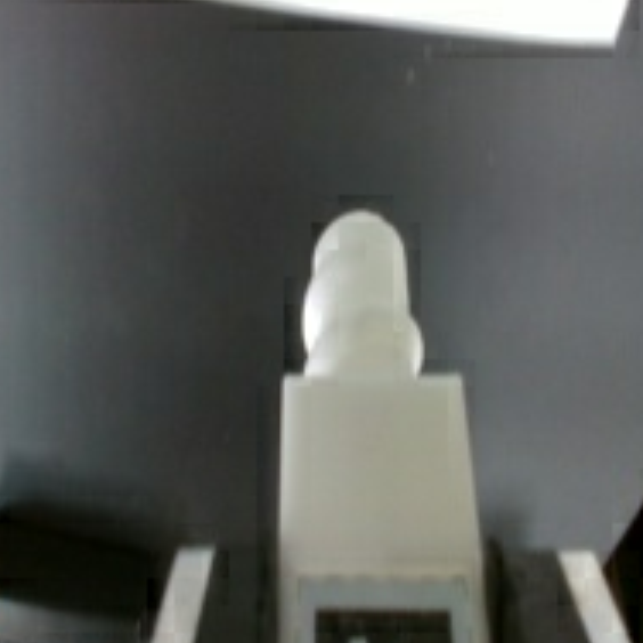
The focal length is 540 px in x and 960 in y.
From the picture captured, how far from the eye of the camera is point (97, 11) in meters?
0.213

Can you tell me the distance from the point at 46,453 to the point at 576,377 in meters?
0.330

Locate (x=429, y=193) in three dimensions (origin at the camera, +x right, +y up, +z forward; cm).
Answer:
(5.0, 3.4, 24.9)

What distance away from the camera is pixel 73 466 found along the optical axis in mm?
367

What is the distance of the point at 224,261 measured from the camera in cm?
27.5

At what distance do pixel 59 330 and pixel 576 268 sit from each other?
0.896ft

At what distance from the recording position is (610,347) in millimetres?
294

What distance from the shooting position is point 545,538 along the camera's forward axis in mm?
396

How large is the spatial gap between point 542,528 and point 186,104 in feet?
0.990

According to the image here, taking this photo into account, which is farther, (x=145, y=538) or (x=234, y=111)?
(x=145, y=538)

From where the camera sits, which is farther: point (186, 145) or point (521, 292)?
point (521, 292)

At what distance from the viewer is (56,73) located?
22.6cm

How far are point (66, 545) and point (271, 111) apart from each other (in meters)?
0.279

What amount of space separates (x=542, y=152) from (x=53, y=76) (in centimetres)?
20.9

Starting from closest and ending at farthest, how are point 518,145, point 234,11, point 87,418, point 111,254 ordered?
point 234,11 → point 518,145 → point 111,254 → point 87,418

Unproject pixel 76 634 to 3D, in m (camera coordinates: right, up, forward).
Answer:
(-0.177, -0.128, 0.406)

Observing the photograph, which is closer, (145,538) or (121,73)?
(121,73)

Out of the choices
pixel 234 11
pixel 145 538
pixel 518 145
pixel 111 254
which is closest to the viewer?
pixel 234 11

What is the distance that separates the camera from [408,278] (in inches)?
10.79

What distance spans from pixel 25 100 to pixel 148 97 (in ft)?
0.170

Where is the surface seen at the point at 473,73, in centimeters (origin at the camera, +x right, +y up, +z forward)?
(6.3, 5.7, 21.9)

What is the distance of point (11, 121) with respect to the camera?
23.8 cm

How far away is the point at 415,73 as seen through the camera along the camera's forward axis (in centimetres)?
22.0
